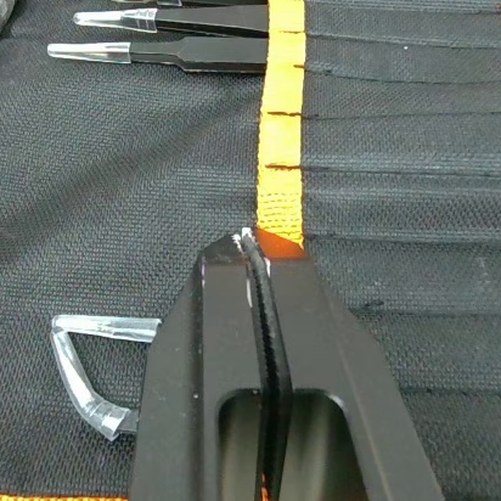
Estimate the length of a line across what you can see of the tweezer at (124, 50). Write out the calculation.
True size ≈ 6.2 cm
Endpoints: (47, 48), (266, 56)
Apparent size = √((266 − 47)² + (56 − 48)²) = 219 px
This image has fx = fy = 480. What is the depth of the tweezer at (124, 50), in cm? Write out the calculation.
Distance from the camera = focal length × true size / apparent size = 480 × 6.2 / 219 = 13.6 cm
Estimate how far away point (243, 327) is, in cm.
6.6
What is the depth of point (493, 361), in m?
0.088
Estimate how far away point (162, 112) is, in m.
0.127
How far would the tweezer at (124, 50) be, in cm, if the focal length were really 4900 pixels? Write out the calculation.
Distance from the camera = focal length × true size / apparent size = 4900 × 6.2 / 219 = 138.7 cm
